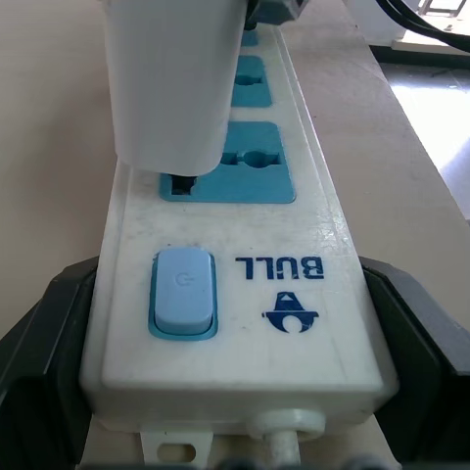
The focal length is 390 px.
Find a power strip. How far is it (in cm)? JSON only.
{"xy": [314, 374], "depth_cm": 6.8}
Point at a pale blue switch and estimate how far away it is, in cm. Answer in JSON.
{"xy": [184, 281], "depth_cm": 7.7}
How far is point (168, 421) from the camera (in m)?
0.079
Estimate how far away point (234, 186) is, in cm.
9.8
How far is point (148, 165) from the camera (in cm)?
8.6
